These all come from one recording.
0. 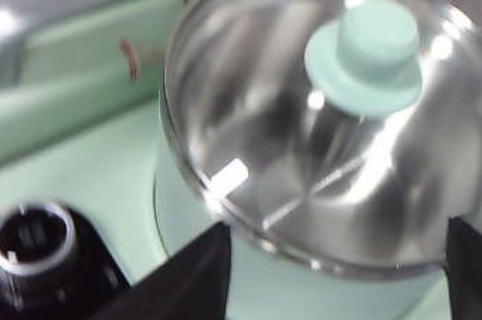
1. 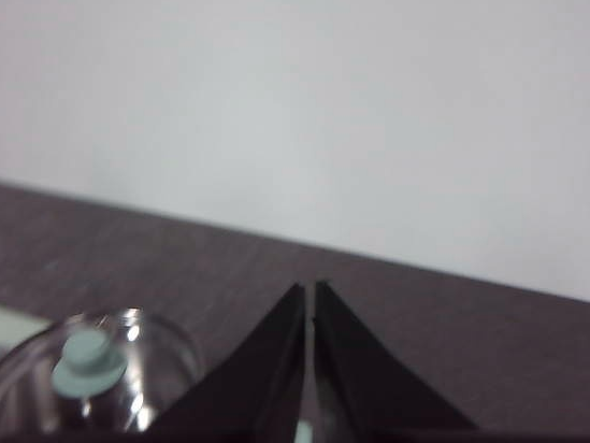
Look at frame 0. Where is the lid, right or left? right
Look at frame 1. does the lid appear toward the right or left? left
